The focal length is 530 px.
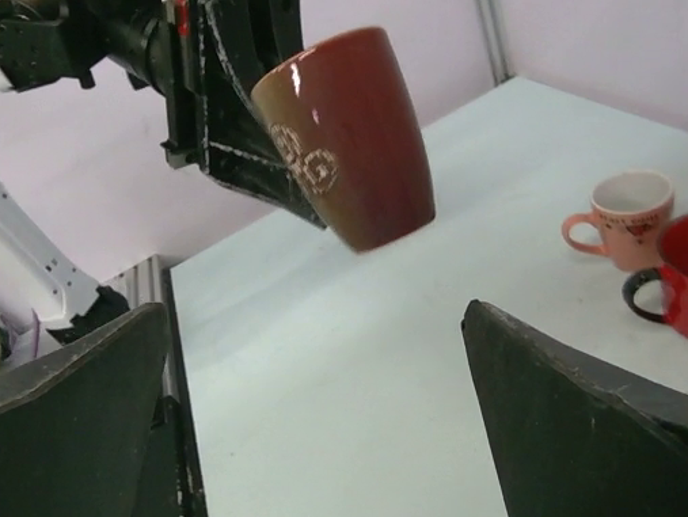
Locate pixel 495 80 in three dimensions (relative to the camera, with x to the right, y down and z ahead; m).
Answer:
(0.284, -0.333, 0.998)

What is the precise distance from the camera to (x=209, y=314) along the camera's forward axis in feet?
2.498

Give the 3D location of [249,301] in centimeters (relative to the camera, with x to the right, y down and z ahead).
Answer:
(-13.5, 6.1, 74.9)

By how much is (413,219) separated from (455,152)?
2.118 ft

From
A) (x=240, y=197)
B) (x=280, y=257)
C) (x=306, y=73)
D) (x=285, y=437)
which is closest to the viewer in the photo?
(x=306, y=73)

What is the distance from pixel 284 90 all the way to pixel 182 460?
1.603ft

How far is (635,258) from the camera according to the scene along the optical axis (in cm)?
52.5

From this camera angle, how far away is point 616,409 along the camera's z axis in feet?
0.252

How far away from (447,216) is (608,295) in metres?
0.246

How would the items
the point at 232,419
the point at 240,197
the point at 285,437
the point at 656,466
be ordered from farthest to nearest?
the point at 240,197 > the point at 232,419 > the point at 285,437 > the point at 656,466

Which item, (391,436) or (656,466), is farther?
(391,436)

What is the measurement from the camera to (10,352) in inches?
34.97

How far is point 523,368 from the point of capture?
0.358 feet

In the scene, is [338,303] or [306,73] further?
[338,303]

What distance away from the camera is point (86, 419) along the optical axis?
0.095 metres

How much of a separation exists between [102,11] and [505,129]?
2.174 feet

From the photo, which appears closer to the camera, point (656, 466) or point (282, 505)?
point (656, 466)

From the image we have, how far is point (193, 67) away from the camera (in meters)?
0.264

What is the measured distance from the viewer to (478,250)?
0.655m

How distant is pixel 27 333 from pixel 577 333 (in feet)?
2.908

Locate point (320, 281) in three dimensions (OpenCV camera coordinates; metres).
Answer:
(-0.032, 0.031, 0.723)

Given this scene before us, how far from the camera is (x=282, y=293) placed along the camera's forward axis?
73.2 centimetres

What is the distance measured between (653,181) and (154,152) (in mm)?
713
